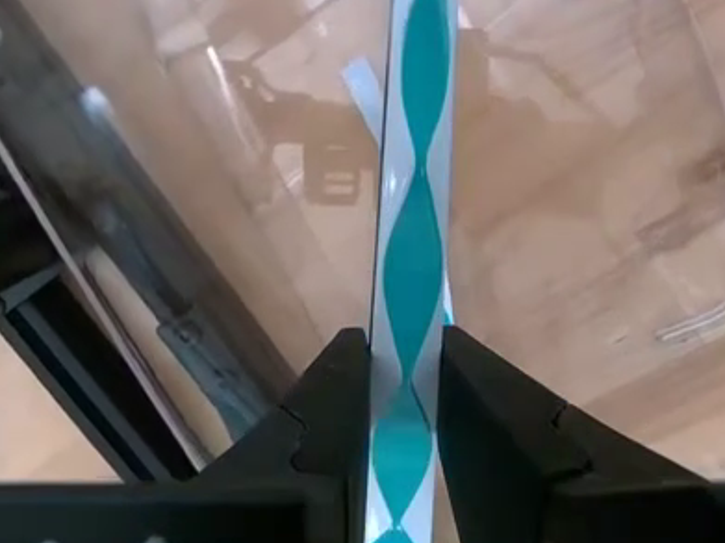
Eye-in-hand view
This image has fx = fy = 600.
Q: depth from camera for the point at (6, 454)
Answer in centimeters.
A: 25.4cm
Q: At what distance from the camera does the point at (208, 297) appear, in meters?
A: 0.210m
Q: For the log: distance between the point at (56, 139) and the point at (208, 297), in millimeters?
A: 74mm
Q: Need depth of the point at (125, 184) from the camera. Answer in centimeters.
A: 20.8cm
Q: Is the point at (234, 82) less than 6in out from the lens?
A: nope
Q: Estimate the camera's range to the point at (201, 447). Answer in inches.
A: 8.5in
